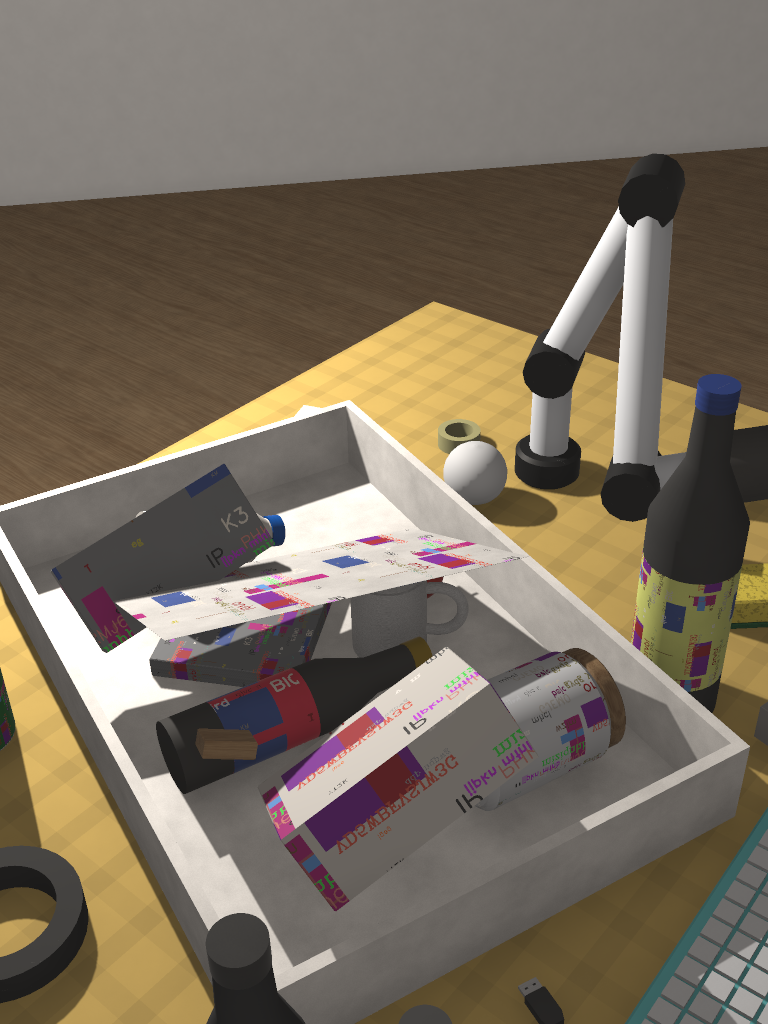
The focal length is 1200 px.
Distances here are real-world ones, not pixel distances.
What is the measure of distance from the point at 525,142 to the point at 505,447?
314.2cm

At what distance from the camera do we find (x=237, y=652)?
1.043 metres

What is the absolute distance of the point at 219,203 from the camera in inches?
158.32

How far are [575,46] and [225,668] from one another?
11.719ft

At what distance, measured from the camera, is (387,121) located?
4099mm

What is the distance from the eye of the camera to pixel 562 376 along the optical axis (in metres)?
1.203

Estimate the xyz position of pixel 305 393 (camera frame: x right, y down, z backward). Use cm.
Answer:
(-9.6, -14.5, -146.4)

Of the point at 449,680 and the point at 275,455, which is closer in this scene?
the point at 449,680

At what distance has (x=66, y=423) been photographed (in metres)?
2.847

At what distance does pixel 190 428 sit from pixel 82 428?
0.841ft

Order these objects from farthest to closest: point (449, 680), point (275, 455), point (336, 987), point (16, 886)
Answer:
1. point (275, 455)
2. point (16, 886)
3. point (449, 680)
4. point (336, 987)

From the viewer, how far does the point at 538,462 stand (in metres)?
1.264

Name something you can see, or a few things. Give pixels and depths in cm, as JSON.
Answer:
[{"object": "ball", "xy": [476, 472], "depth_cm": 121.7}]

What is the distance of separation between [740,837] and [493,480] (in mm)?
454

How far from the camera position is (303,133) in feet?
13.367

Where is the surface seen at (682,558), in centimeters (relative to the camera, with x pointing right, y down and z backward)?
(22.3, 3.5, -89.5)

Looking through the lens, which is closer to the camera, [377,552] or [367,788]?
[367,788]

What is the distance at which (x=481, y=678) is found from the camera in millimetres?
785
